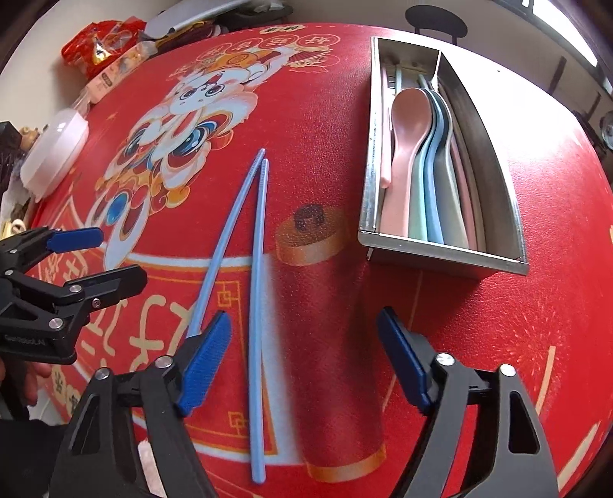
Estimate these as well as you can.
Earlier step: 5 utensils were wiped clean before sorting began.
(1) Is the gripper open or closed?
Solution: It's open.
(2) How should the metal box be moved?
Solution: Grip it firmly by its sides and keep it level so nothing inside spills out.
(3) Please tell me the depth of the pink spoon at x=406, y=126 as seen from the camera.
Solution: That's 14.5 centimeters.
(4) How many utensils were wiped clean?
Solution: 5 utensils were wiped clean.
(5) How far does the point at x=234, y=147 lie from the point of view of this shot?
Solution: It's about 18.6 centimeters away.
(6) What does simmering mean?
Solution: Cooking gently just below boiling.
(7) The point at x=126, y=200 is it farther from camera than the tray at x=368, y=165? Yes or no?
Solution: yes
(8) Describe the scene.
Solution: A table with a festive red printed covering holds a metal box of pastel utensils and two loose blue sticks that look like chopsticks. Black gripper fingers with blue pads reach in from the bottom, and another similar gripper is at the left. Some packets and a white container sit near the table's far left edge.
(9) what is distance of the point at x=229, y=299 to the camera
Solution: Depth: 13.9 centimeters.
